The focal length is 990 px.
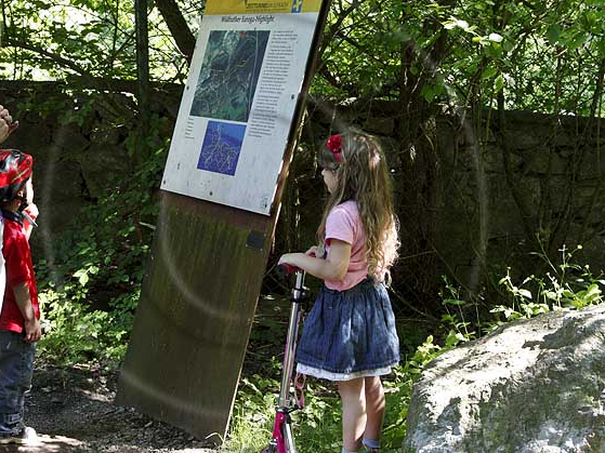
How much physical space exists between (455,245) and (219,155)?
277 cm

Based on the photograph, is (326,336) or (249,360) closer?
(326,336)

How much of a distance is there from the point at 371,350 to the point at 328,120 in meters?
2.82

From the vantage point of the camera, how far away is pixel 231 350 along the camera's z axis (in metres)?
4.32

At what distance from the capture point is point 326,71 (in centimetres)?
608

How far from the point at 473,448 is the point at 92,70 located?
378 centimetres

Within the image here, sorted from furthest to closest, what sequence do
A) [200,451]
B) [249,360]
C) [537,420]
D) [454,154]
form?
1. [454,154]
2. [249,360]
3. [200,451]
4. [537,420]

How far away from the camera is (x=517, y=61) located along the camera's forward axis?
597 cm

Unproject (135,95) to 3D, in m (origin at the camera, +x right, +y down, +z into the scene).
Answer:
(-1.01, -0.79, 5.96)

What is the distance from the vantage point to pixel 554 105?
21.8 feet

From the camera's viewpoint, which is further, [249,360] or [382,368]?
[249,360]

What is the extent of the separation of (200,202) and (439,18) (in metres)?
1.52

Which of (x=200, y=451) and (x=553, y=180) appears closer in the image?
(x=200, y=451)

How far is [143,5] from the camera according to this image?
18.0 ft

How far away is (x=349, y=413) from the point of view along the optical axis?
376cm

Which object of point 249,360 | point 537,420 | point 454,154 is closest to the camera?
point 537,420

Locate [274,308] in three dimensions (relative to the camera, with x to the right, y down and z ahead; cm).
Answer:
(-18, 52, 625)

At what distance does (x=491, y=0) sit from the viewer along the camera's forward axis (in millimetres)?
5189

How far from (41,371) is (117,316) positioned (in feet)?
2.32

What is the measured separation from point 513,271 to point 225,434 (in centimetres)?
329

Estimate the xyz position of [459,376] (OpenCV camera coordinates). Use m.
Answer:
(0.58, 0.56, 3.75)

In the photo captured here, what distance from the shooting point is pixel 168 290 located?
15.7ft

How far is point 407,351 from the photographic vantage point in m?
5.92
